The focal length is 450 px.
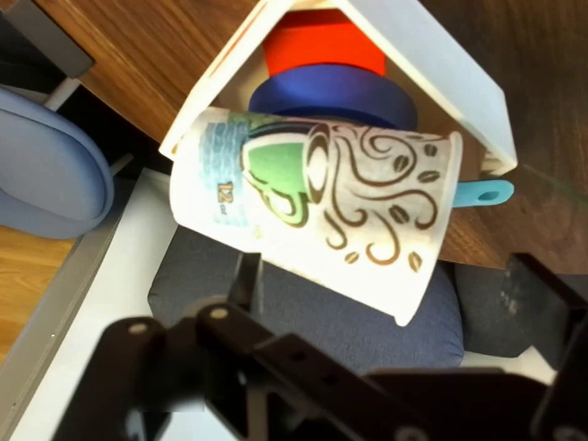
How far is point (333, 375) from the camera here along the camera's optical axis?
8.5 centimetres

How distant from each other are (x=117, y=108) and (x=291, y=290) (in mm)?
1024

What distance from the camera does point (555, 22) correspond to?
0.219 m

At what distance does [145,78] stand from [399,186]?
197 mm

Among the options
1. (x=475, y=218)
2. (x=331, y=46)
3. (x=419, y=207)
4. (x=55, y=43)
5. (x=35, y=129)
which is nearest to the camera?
(x=419, y=207)

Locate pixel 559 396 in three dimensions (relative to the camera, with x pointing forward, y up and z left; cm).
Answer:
(7.7, -3.0, -4.6)

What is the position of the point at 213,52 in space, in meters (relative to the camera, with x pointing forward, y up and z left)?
(0.266, 0.099, 0.047)

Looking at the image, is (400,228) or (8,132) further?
(8,132)

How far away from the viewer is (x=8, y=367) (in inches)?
56.33

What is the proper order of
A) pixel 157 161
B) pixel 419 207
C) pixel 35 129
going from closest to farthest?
pixel 419 207
pixel 35 129
pixel 157 161

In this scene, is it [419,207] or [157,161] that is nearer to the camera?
[419,207]

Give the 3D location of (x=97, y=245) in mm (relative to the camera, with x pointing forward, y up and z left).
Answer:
(1721, -95, 751)

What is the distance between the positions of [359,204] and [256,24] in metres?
0.086

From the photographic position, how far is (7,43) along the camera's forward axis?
155.5 cm

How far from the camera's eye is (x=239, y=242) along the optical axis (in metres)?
0.201

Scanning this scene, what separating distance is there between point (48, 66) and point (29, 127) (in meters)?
0.413

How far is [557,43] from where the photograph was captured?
22.7 centimetres

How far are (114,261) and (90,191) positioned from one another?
33.1cm

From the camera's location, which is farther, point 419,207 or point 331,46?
point 331,46

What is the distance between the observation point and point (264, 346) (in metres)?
0.094

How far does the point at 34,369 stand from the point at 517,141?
1593 mm

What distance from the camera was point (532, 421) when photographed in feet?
0.259

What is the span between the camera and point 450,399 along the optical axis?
8.7 centimetres
